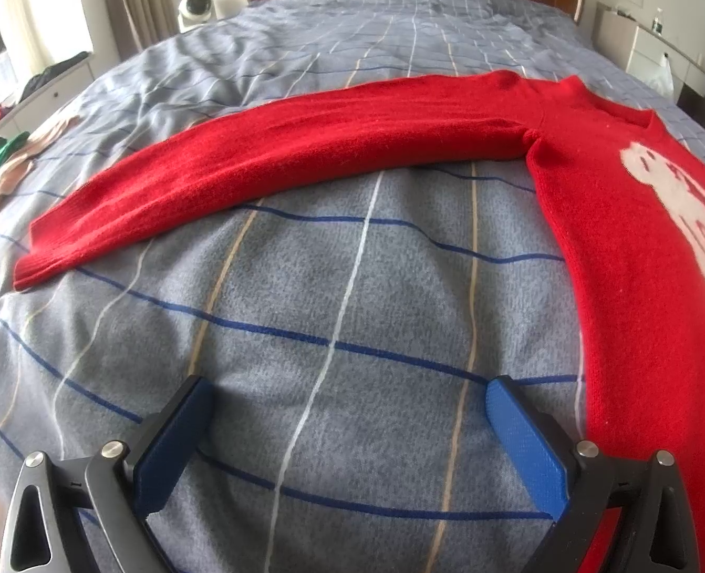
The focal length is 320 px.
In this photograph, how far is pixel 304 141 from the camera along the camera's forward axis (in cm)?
15.4

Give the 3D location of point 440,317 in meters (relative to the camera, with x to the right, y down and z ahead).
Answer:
(0.028, 0.010, 0.102)

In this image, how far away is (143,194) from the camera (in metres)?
0.146

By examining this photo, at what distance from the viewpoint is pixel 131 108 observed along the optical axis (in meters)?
0.259

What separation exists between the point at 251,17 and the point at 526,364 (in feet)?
3.595

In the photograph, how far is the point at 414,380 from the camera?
0.301ft

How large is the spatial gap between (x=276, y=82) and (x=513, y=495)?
0.322m

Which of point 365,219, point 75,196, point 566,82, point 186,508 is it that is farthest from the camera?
point 566,82

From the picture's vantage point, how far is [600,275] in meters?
0.107

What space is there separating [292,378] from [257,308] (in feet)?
0.088

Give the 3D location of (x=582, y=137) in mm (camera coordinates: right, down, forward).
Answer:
(168, -109, 175)

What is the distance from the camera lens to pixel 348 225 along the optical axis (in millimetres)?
126

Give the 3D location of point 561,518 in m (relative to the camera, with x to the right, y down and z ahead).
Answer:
(0.040, 0.044, 0.040)

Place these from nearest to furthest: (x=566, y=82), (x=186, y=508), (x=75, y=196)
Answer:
(x=186, y=508) → (x=75, y=196) → (x=566, y=82)

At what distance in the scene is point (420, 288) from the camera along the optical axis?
109mm

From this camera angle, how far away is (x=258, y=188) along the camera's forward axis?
0.448 ft

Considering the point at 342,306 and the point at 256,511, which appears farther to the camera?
the point at 342,306

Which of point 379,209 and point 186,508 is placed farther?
point 379,209

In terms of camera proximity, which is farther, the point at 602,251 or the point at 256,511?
the point at 602,251

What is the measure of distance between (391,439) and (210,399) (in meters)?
0.056

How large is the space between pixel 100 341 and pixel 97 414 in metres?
0.030

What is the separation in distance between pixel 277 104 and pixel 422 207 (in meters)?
0.137

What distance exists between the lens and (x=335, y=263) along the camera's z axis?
4.56 inches
